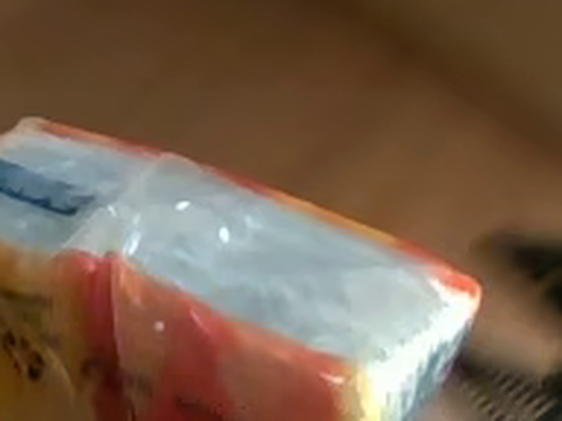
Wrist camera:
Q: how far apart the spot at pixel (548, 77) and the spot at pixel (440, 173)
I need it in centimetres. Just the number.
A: 20.2
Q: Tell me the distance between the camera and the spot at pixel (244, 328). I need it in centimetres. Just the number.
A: 6.6
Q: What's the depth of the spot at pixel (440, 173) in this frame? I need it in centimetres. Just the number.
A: 86.8
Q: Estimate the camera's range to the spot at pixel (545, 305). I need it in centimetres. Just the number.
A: 52.6
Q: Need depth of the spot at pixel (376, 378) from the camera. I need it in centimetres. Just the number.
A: 6.5
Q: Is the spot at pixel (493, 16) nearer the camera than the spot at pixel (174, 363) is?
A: No.
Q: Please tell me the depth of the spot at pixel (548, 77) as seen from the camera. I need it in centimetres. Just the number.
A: 98.4
